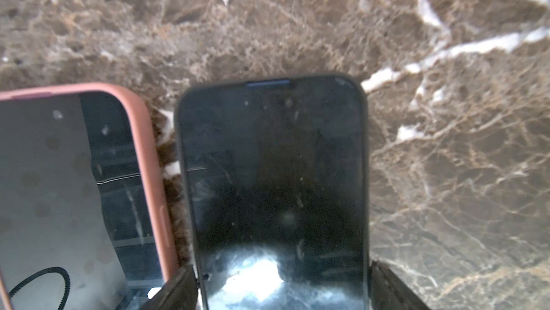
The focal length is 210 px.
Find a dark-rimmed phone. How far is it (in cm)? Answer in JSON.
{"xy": [272, 179], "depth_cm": 8.4}
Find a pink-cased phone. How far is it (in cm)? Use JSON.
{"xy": [61, 195], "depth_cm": 8.5}
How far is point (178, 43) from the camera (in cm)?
8.6
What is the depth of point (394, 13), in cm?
8.5
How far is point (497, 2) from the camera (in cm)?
8.5
